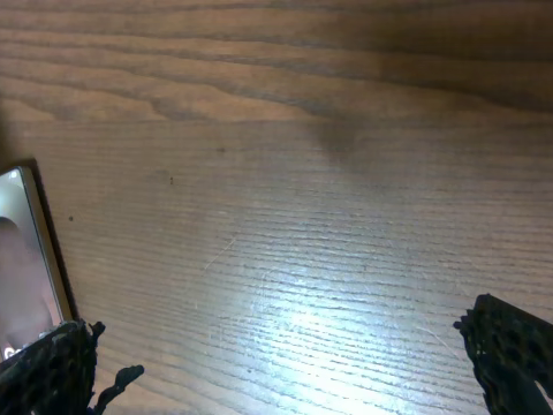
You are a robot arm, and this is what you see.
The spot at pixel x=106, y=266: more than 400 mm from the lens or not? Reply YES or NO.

NO

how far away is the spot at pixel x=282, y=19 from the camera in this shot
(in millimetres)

193 mm

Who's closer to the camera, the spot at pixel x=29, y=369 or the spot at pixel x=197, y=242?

the spot at pixel x=29, y=369

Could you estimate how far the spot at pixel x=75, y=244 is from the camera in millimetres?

252 mm

